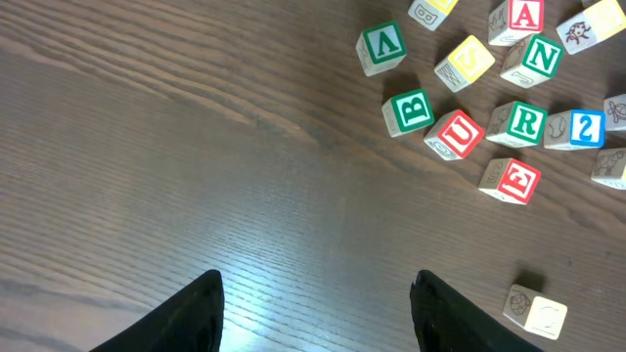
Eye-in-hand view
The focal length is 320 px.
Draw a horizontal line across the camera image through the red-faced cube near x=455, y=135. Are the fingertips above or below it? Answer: Below.
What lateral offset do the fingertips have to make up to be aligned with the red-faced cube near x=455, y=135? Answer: Right: 11 cm.
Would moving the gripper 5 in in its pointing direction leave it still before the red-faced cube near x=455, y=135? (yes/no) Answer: Yes.
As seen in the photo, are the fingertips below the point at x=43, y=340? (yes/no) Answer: No.
